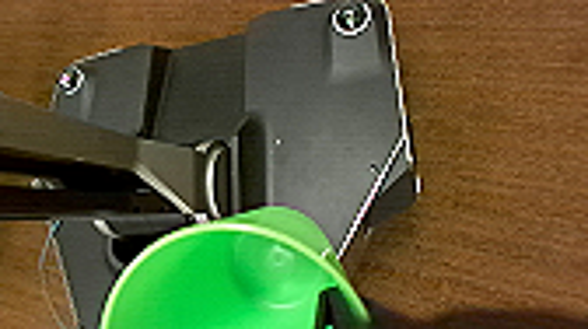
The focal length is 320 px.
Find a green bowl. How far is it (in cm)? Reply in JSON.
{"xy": [236, 281], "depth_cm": 17.5}
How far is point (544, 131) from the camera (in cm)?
62.6
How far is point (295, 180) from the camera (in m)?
0.431
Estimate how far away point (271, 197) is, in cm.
43.3
